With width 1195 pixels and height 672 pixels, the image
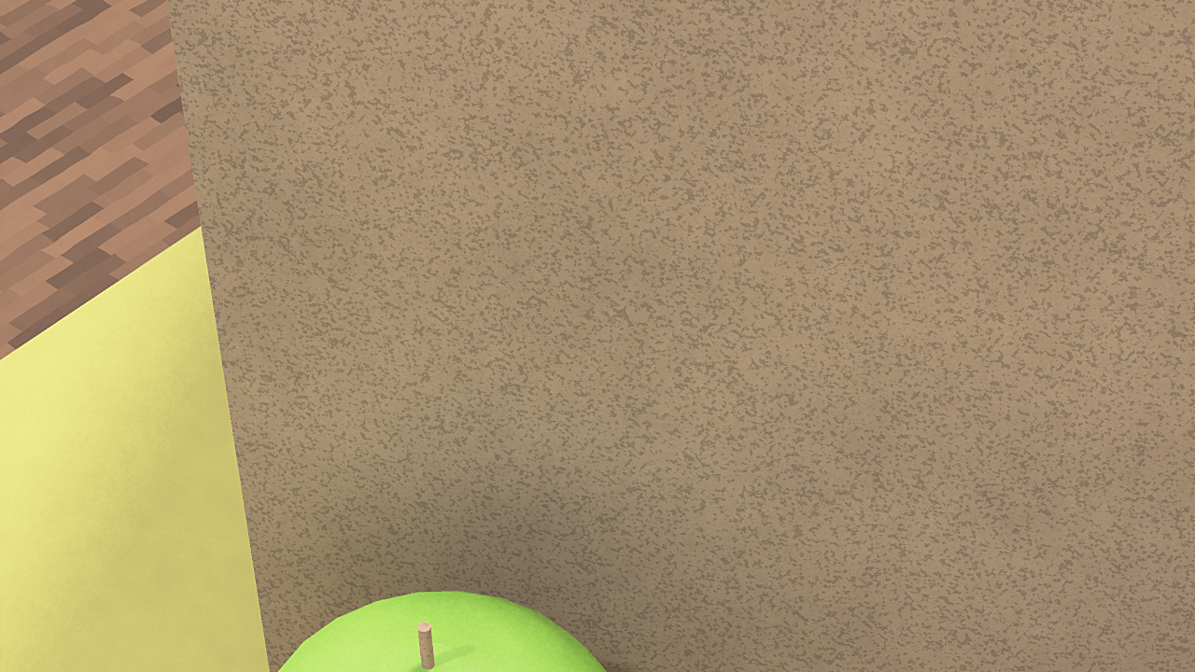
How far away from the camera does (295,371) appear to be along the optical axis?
61.1 cm

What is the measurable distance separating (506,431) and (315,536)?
0.185ft

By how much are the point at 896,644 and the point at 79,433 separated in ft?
0.718

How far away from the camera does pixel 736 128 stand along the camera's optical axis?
0.546 m

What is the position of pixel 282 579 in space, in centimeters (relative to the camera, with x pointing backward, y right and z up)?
(-65.2, -6.5, -5.1)

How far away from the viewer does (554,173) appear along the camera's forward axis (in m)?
0.562

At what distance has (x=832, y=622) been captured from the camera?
0.621 meters

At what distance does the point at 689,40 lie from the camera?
0.536 m

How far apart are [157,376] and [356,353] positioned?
0.160 meters

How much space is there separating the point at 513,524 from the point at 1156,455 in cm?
13.1

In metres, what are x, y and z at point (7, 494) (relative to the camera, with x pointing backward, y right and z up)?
(-0.723, -0.136, -0.036)

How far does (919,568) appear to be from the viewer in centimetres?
60.6

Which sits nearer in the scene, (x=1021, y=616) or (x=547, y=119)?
(x=547, y=119)

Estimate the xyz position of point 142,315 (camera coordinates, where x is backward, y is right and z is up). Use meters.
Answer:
(-0.769, -0.112, 0.005)

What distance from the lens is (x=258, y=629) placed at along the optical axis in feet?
2.257

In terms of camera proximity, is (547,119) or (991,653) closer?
(547,119)

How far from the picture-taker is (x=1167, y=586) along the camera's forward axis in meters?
0.593

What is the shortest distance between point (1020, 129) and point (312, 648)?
16.9 cm

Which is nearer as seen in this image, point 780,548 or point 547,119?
point 547,119

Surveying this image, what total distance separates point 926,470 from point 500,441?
3.29 inches

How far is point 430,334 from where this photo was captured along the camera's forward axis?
0.596 meters
